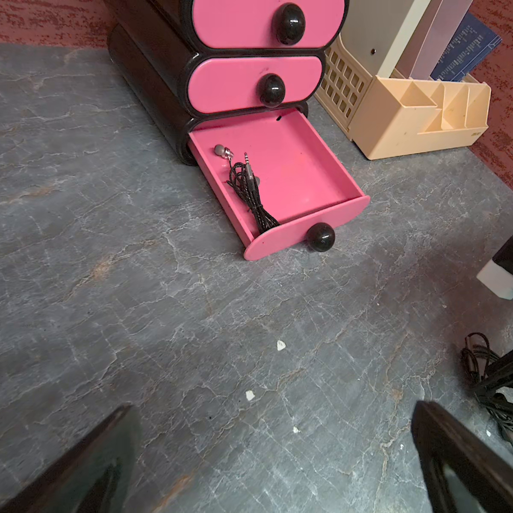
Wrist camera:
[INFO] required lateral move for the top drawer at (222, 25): left
